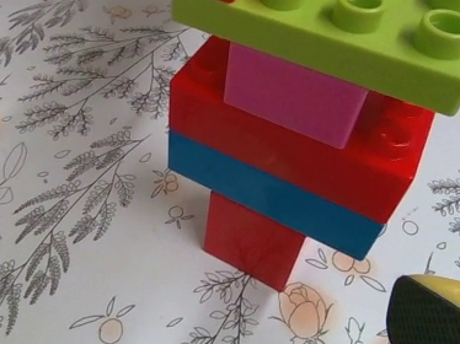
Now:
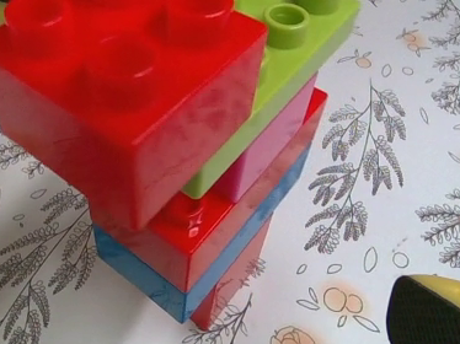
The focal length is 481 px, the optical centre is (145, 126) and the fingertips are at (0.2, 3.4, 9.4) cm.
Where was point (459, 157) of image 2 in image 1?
out of view
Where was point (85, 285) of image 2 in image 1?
[103, 237]
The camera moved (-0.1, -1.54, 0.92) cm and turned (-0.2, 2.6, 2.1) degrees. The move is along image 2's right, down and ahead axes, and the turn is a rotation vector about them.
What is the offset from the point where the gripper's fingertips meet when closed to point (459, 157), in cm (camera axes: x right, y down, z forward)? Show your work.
Same point in image 1: out of view, so can't triangulate
Depth ~ 21.2 cm
Right of the camera ~ 14.0 cm
Down from the camera ~ 1.4 cm
From the fingertips = (right, down, depth) - fingertips = (14.0, 1.4, 21.2) - (0.2, 3.4, 9.4) = (13.8, -2.0, 11.8) cm
Between the fingers? no
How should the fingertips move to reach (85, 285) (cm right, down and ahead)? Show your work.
Same point in image 1: (103, 237)
Lens distortion: small
Without the rotation = (103, 237) rotated by (0.2, -2.6, -2.1) degrees = (85, 238)
Shift in y = 238 - 285 = -47 px
Pixels from centre = 238 - 126 = 112 px
Depth = (focal length * move down - pixels from centre * move ahead) / shift = (481 * (-1.54) - 112 * 0.92) / (-47) = (-740.74 - 103.04) / (-47) = -843.78 / (-47) = 18.0 cm
Right of the camera = (x - centre x) * depth / focal length = (85 - 145) * 18.0 / 481 = -2.2 cm
Down from the camera = (y - centre y) * depth / focal length = (285 - 126) * 18.0 / 481 = 6.0 cm
From the fingertips = (right, down, depth) - fingertips = (-2.2, 6.0, 18.0) - (0.2, 3.4, 9.4) = (-2.4, 2.6, 8.6) cm
Between the fingers? no
